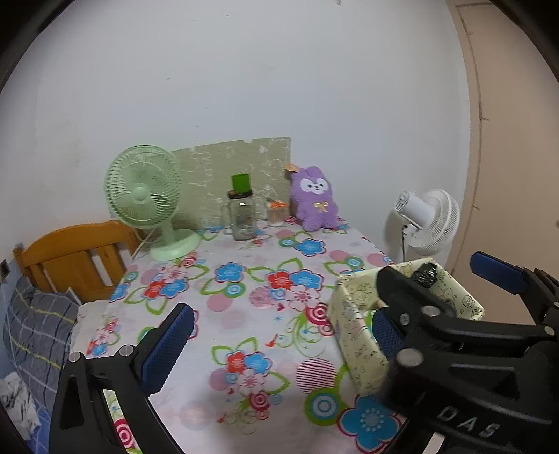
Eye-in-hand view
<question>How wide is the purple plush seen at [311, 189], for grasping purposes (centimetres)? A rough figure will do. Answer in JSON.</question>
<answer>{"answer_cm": 12}</answer>
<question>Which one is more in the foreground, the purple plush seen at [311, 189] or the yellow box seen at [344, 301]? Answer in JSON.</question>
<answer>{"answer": "yellow box"}</answer>
